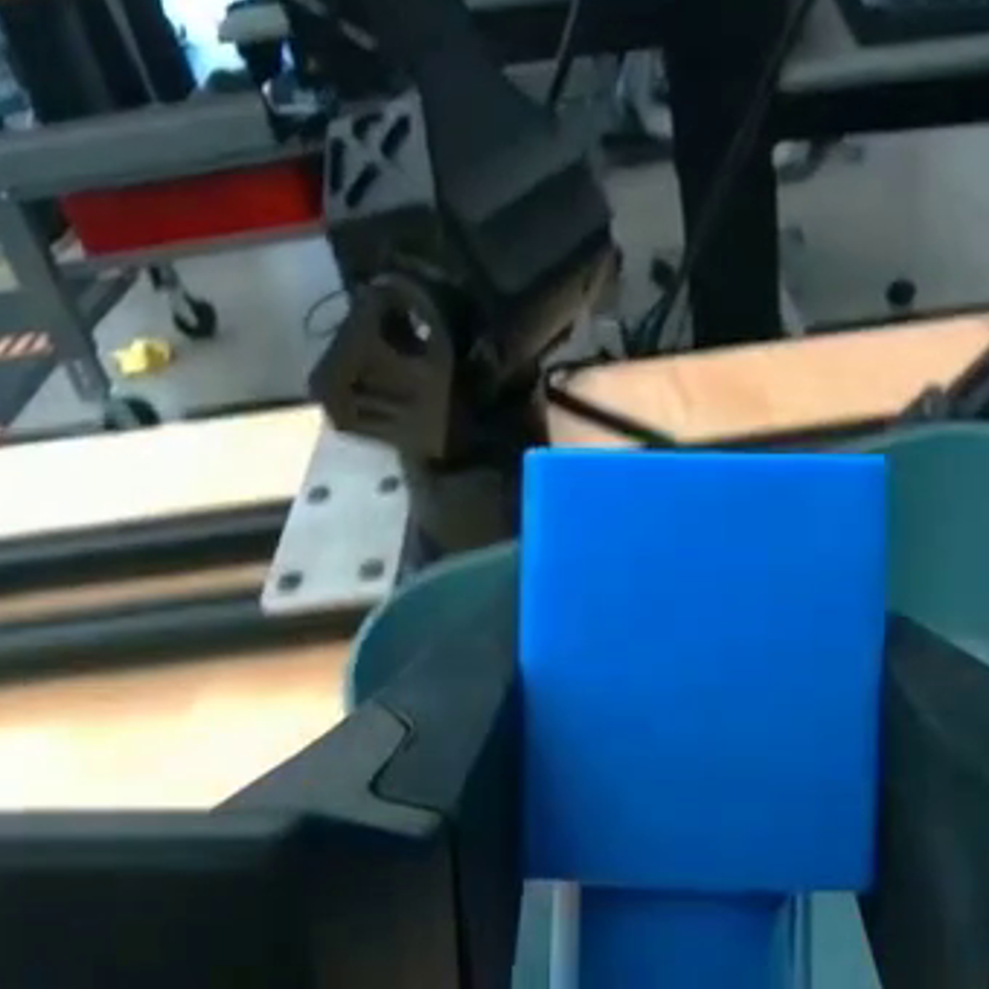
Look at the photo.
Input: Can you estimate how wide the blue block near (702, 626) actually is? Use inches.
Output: 1.2 inches.
